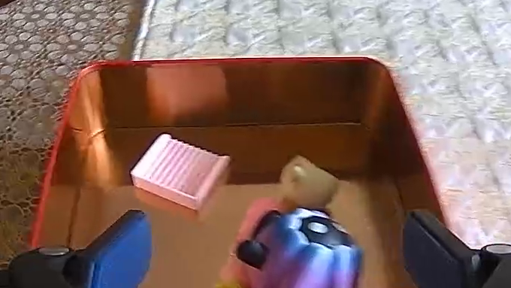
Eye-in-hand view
- the pink block_width: 1.9 inches
- the pink block or the purple toy nearer camera: The purple toy
- Euclidean distance the purple toy at (310, 262) to the red tin at (92, 80): 6.5 inches
